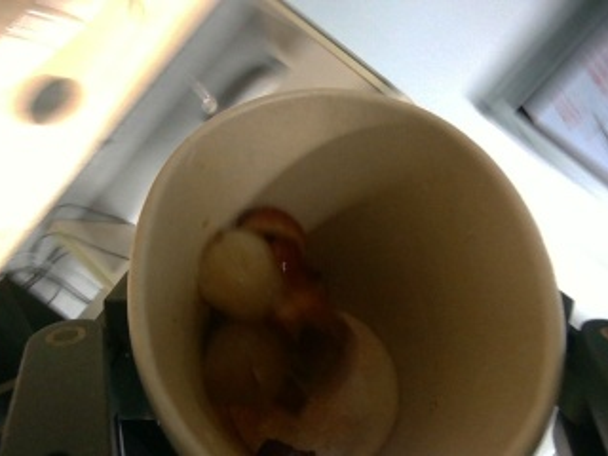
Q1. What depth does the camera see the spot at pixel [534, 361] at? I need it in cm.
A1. ~7.3cm

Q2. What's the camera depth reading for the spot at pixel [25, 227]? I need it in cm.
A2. ~41.7cm

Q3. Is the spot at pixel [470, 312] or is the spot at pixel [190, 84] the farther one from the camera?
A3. the spot at pixel [190, 84]

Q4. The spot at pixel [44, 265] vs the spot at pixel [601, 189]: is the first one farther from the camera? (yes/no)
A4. yes

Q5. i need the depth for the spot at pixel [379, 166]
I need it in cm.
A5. ~11.2cm

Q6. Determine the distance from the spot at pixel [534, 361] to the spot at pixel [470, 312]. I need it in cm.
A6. ~2.5cm

